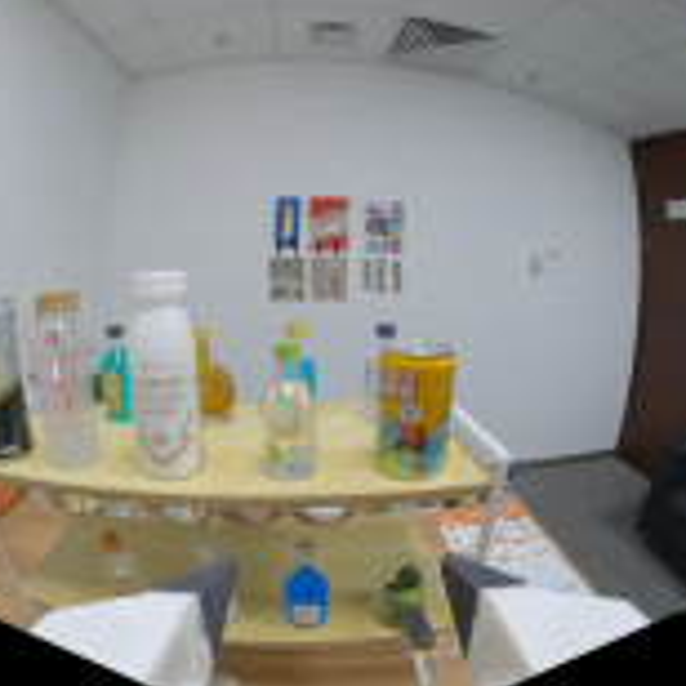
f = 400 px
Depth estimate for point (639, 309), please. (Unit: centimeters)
228
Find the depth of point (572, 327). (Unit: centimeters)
224
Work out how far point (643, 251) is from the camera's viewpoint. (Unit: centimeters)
219
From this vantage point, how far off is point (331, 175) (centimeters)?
195
